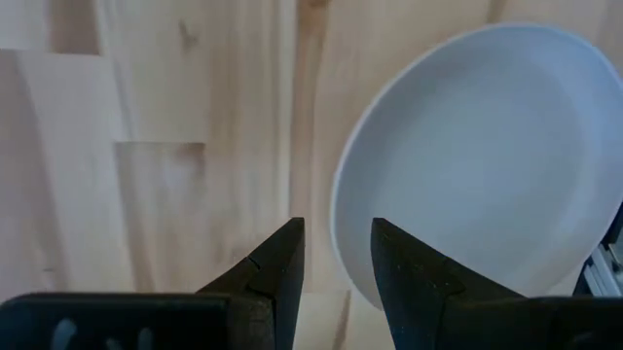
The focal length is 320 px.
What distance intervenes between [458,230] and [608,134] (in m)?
0.117

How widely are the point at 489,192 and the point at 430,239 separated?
0.160ft

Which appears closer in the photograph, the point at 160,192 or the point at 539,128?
the point at 160,192

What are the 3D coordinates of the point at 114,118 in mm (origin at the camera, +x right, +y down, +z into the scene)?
(-97, -29, 151)

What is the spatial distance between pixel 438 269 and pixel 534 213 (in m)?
0.194

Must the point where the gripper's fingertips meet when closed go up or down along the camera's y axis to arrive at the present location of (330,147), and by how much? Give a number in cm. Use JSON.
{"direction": "up", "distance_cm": 3.6}

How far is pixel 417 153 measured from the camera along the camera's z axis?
0.186m

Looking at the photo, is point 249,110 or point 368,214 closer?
point 249,110

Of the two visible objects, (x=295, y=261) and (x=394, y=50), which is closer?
(x=295, y=261)

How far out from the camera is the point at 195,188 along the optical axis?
16.9cm

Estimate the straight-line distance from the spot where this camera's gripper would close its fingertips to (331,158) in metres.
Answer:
0.074

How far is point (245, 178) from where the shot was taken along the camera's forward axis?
0.173 meters

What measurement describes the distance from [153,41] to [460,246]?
218 millimetres

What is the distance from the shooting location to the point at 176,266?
0.182m

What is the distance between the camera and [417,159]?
187 millimetres

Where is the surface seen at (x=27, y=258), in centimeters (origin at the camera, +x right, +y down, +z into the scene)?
(-15.1, 4.2, 16.5)

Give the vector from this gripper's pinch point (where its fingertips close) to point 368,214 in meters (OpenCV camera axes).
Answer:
(0.023, 0.003, 0.083)

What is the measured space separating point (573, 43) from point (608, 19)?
0.041m

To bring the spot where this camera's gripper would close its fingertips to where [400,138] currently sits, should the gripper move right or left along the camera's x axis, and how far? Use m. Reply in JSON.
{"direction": "right", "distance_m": 0.040}

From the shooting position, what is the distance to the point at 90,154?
0.154 metres

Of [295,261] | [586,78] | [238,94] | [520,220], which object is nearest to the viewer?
[295,261]

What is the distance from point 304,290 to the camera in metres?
0.202

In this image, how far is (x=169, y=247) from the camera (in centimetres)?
17.7

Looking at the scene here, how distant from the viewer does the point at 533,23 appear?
159mm

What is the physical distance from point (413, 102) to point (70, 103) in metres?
0.172

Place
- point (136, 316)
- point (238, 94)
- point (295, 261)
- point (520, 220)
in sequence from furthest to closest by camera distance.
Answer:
point (520, 220) > point (238, 94) > point (295, 261) > point (136, 316)

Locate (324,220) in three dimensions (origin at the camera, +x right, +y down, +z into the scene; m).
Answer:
(0.007, 0.025, 0.189)
